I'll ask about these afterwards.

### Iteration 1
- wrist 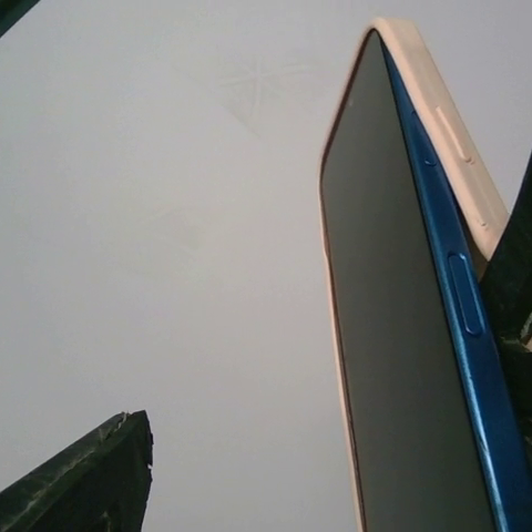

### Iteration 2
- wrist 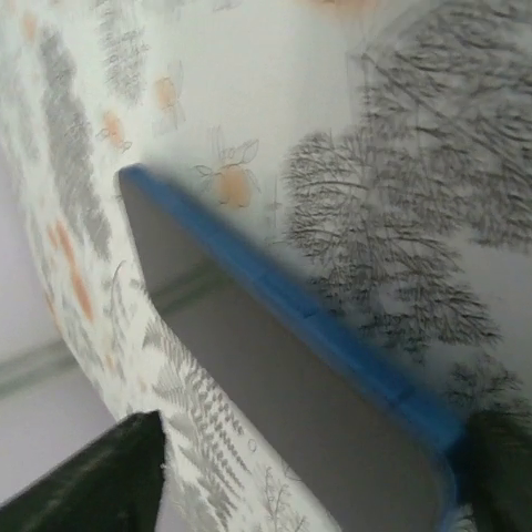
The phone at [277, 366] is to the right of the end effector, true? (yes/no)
No.

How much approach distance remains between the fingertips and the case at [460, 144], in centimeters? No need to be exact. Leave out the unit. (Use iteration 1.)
4

